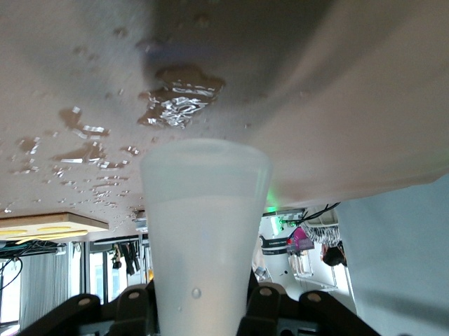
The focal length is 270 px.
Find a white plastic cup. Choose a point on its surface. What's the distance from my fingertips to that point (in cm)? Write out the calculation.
Where the fingertips would meet: pixel (208, 267), depth: about 16.4 cm
White plastic cup: pixel (206, 185), depth: about 11.9 cm
Forward = object depth - fingertip depth = 11.9 - 16.4 = -4.5 cm
Right of the fingertips: about 0.2 cm
Down from the fingertips: about -5.3 cm
Straight-line distance = sqrt(forward^2 + right^2 + down^2) = sqrt((-4.5)^2 + 0.2^2 + (-5.3)^2) = 7.0 cm
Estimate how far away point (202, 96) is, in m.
0.144
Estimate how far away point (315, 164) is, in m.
0.350
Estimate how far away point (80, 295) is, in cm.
11.0
